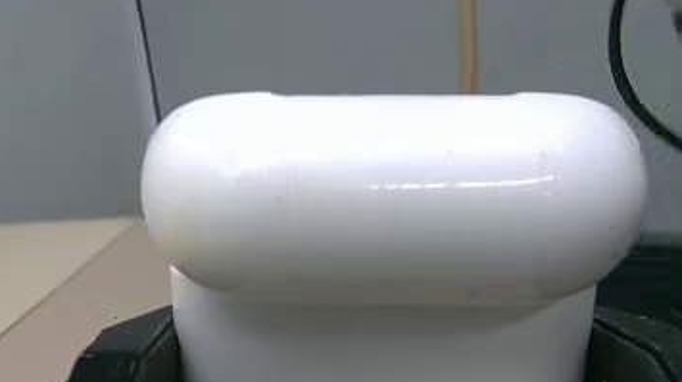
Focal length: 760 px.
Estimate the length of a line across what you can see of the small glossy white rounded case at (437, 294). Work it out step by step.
Actual size ≈ 4.7 cm
Edges: (173, 294), (592, 294)
Apparent size = 592 − 173 = 419 px
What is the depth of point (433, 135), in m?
0.072
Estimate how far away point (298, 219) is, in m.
0.071
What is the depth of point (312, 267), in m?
0.073
